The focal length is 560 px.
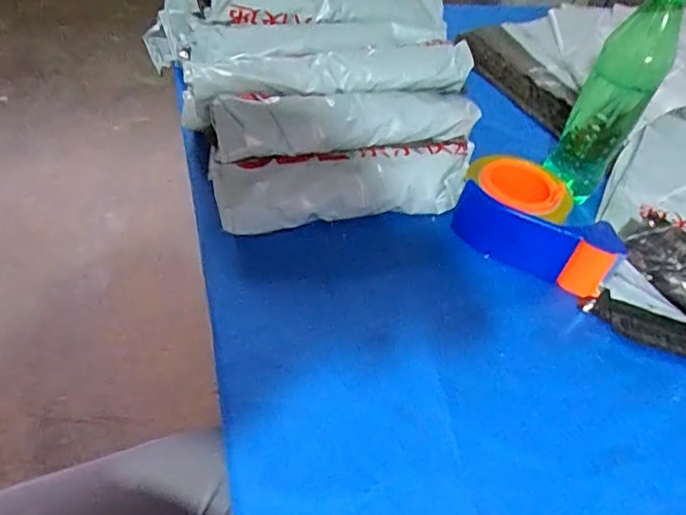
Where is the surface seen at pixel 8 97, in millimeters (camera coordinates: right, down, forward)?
(-1010, -484, 1682)

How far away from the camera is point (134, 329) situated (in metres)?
1.192

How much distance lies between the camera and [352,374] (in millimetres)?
432

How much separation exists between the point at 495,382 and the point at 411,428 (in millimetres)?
82

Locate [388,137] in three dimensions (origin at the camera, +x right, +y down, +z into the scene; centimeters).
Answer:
(4.4, -11.5, 53.5)

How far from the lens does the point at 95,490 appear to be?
0.457m

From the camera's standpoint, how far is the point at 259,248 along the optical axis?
506mm

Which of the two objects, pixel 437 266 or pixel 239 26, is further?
pixel 239 26

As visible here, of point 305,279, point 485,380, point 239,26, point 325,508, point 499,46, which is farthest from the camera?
point 499,46

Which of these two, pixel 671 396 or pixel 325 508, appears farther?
pixel 671 396

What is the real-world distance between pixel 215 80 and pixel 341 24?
15.4 centimetres

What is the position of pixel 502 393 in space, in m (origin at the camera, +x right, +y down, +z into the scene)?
(0.125, 0.106, 0.435)

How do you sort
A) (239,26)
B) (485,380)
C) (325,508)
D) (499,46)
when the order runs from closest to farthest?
(325,508) → (485,380) → (239,26) → (499,46)

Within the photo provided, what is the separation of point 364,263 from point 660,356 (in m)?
0.269

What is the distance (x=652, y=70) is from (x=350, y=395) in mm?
396

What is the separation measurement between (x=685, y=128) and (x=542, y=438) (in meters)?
0.473

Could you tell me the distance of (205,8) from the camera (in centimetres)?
60.2

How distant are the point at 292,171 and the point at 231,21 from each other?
19.0cm

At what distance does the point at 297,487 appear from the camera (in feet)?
1.206

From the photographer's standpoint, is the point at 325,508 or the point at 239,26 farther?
the point at 239,26

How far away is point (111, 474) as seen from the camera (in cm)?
47.6

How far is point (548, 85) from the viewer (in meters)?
0.744

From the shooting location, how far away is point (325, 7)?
1.909 ft
